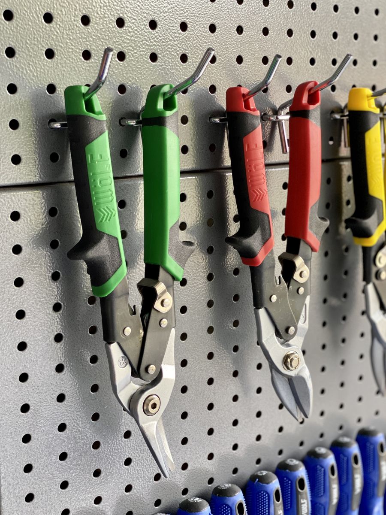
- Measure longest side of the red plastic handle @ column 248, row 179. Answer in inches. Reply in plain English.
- Estimated 4.7 inches.
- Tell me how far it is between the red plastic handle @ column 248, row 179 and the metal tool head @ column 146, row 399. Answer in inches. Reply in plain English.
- I get 6.2 inches.
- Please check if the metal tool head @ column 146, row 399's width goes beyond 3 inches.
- no
